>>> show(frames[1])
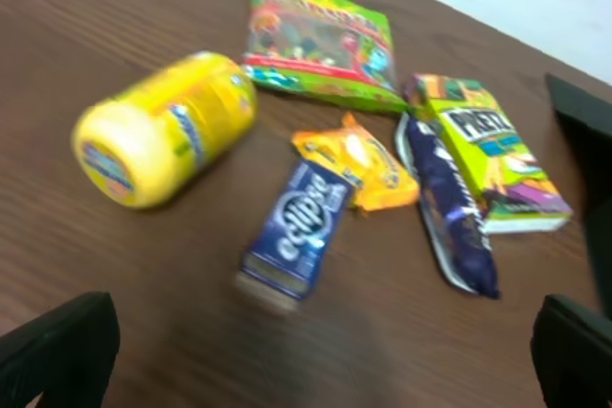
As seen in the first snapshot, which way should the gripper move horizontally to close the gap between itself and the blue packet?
right
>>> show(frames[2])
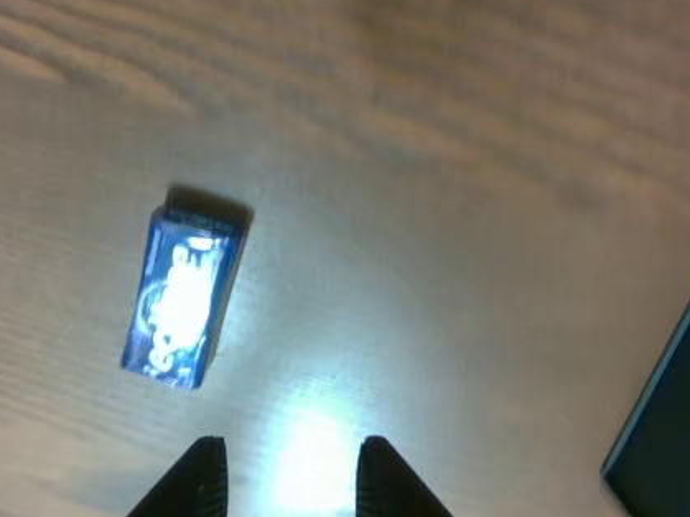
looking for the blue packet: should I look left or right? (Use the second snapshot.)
left
